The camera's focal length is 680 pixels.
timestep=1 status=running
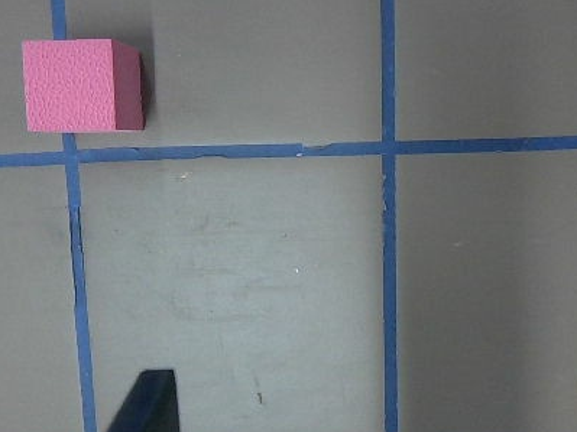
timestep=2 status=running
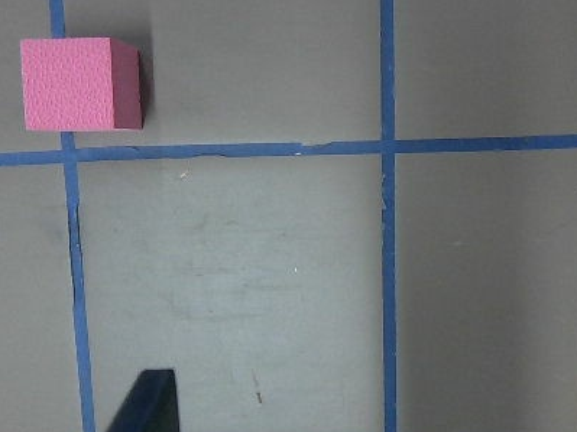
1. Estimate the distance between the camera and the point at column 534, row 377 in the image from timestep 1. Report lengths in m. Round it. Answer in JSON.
{"estimate_m": 0.51}
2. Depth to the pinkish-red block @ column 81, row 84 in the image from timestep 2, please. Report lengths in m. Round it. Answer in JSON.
{"estimate_m": 0.45}
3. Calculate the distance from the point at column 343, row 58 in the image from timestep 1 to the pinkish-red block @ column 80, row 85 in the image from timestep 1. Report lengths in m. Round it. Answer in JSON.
{"estimate_m": 0.18}
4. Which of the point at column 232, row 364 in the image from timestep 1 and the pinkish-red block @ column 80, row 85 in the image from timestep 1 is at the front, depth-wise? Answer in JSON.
{"estimate": "pinkish-red block @ column 80, row 85 in the image from timestep 1"}
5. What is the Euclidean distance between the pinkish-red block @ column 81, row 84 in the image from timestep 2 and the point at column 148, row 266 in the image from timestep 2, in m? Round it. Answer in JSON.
{"estimate_m": 0.15}
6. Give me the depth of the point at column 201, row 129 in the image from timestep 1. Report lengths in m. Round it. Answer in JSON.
{"estimate_m": 0.51}
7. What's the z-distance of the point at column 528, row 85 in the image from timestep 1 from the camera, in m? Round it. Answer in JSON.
{"estimate_m": 0.48}
